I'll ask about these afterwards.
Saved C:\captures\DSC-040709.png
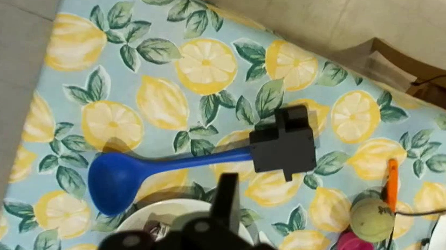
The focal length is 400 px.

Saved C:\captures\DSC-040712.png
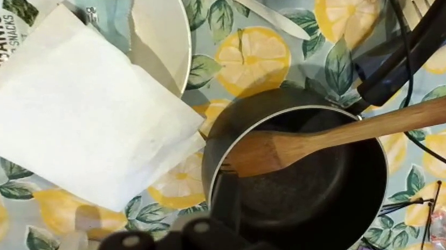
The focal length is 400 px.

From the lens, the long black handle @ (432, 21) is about 30.4 centimeters away.
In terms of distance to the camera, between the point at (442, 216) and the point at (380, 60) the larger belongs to the point at (442, 216).
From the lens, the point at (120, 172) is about 40.3 centimeters away.
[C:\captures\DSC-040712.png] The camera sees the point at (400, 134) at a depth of 46.7 centimeters.
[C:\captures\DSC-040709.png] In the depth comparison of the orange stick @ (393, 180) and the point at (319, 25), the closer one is the orange stick @ (393, 180).
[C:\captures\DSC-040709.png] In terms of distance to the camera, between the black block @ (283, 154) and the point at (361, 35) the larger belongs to the point at (361, 35).
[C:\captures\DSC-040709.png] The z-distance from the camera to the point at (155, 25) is 50.6 centimeters.
